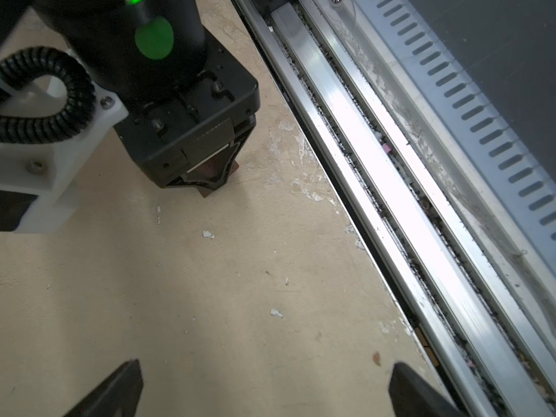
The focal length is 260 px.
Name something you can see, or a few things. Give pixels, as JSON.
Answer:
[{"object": "dark brown block", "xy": [207, 192]}]

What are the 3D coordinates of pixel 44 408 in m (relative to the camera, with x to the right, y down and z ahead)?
(-0.191, 0.153, 0.213)

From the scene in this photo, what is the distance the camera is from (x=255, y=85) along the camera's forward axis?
122mm

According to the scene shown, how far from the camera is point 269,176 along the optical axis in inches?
8.89

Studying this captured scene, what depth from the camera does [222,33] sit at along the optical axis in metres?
0.256

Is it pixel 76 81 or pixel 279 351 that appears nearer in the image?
pixel 76 81

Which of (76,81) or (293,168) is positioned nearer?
(76,81)

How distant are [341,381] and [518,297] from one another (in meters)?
0.132

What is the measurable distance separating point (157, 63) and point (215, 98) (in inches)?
1.06

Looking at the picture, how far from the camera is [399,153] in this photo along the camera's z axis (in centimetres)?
22.0

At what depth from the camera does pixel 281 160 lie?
0.745ft

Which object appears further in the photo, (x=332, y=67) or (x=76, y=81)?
(x=332, y=67)

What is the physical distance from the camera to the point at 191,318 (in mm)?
213

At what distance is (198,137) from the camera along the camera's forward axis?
118 millimetres

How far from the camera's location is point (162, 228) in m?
0.228

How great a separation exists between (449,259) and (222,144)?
182mm

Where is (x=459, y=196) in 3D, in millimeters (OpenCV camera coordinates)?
(135, -9, 204)

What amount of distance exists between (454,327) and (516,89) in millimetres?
179
